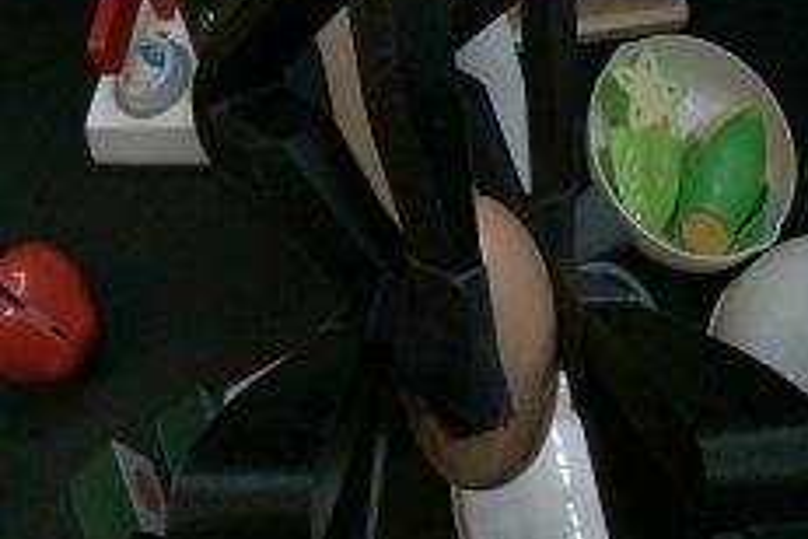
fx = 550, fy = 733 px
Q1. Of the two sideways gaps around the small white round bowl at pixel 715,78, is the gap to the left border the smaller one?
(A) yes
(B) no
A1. B

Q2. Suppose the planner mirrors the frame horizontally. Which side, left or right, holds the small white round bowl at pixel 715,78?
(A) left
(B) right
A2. A

